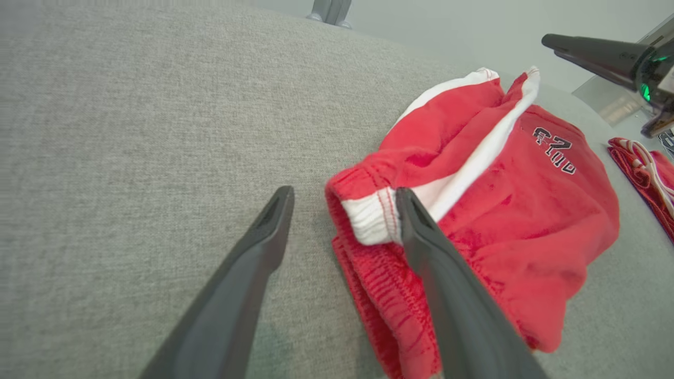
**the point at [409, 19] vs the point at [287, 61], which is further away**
point at [409, 19]

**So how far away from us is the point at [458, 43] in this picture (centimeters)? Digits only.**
66.2

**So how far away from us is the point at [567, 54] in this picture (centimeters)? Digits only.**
20.9

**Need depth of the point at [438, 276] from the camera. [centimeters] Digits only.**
7.0

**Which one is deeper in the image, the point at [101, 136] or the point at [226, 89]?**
point at [226, 89]

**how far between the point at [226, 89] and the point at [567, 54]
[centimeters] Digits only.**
27.4

